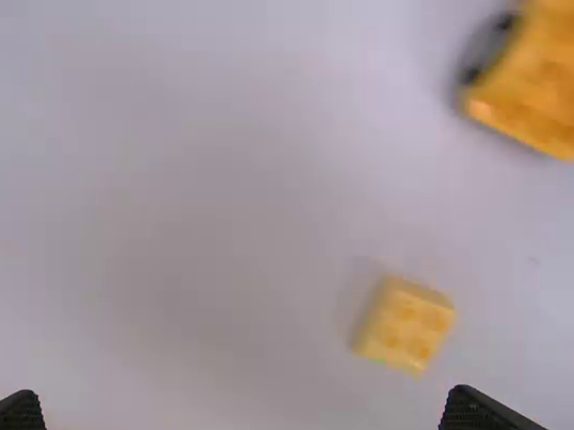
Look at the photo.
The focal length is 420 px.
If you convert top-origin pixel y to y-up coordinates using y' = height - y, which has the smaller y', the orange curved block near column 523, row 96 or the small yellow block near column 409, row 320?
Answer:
The small yellow block.
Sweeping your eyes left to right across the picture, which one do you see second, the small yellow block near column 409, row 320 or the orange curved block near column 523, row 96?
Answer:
The orange curved block.
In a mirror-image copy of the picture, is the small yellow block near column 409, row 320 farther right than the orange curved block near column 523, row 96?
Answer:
Yes.
